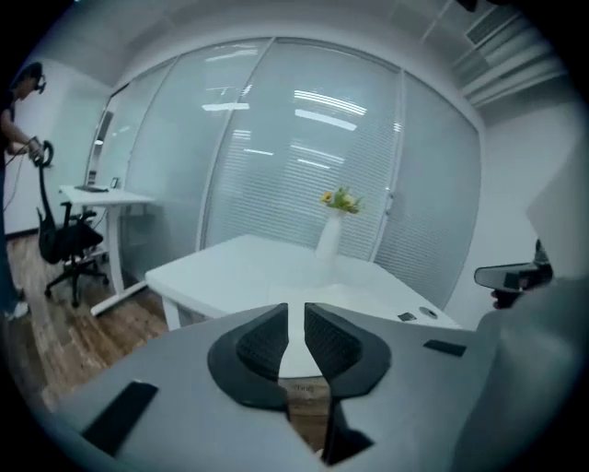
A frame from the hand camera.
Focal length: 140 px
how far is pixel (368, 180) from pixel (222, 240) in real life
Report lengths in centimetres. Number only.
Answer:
92.5
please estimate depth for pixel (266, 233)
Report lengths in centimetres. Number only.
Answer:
76.6
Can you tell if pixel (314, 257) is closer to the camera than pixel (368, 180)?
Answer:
yes
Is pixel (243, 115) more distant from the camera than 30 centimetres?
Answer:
yes
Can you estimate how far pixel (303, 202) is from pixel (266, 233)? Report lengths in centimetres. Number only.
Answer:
26.7
